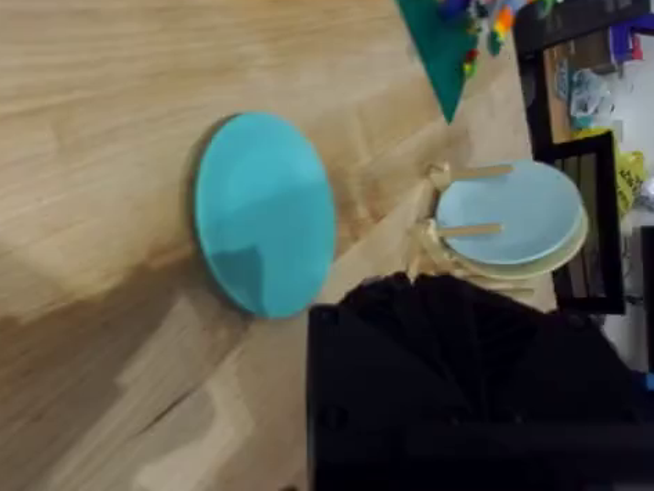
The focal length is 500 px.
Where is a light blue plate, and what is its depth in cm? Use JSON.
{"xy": [264, 199], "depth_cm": 28.1}
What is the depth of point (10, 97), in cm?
18.2
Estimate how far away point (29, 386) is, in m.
0.18
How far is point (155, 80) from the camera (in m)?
0.23
